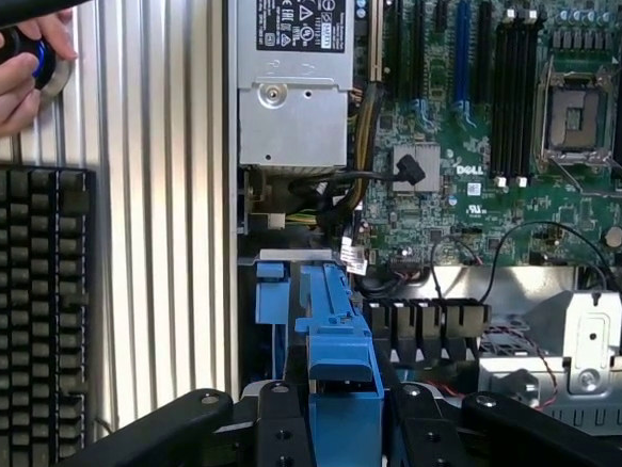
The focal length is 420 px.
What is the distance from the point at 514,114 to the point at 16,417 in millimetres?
550

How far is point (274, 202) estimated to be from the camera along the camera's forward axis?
38.3 cm

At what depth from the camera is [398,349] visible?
1.097ft

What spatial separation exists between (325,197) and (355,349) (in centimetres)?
27.9

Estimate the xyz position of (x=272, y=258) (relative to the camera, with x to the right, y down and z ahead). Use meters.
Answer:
(-0.024, 0.016, 0.260)

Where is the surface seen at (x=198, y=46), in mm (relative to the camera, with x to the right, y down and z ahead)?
(-106, -177, 398)

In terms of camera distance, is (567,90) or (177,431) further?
(567,90)

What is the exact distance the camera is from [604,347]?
34.5cm

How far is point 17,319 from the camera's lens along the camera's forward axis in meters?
0.371

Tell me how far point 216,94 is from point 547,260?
0.363 meters

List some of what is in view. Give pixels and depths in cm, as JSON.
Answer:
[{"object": "keyboard", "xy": [21, 313], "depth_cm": 37.1}, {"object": "blue carrier", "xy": [338, 339], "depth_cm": 12.8}]

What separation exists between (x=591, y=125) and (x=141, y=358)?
1.651 ft

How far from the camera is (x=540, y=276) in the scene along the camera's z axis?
0.431 meters

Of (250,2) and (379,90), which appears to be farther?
(379,90)

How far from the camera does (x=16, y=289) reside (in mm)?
370

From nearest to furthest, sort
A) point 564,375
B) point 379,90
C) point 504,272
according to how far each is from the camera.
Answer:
point 379,90 → point 564,375 → point 504,272

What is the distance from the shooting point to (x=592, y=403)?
1.142 feet

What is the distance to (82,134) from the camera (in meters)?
0.397
